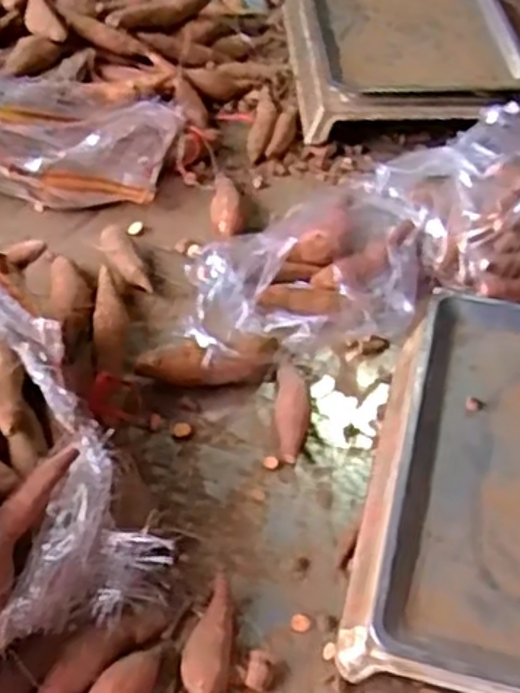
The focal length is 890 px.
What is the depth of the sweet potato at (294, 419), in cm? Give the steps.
Endpoints: (294, 365), (287, 463)
Real span ≈ 9.0 cm
Apparent span = sqrt((294 - 287)^2 + (463 - 365)^2) = 98 px
Depth = focal length * real span / apparent span = 890 * 9.0 / 98 = 81.7 cm
